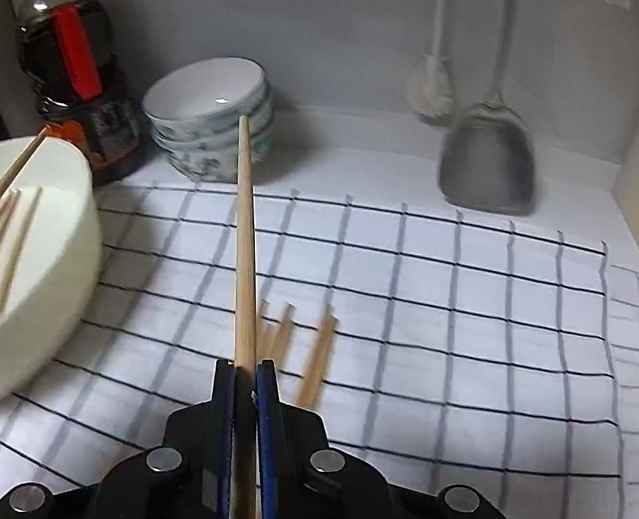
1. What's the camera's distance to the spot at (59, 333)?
25.9 cm
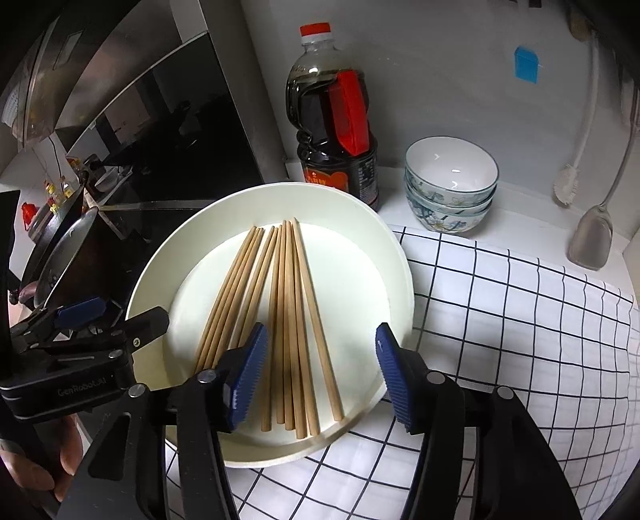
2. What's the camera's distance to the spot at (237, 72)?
22.8 cm
